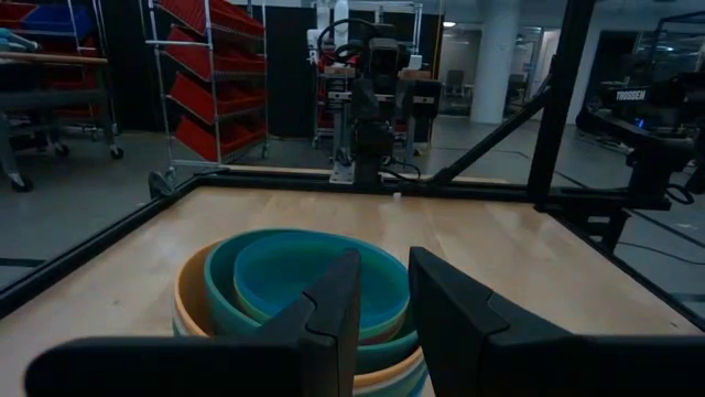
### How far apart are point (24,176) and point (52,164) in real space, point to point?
Around 0.60 metres, point to point.

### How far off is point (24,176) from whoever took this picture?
I'd estimate 2.77 metres.

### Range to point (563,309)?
0.41 metres.

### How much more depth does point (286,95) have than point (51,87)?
It's 1.07 metres farther away.

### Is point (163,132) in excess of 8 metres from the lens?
no

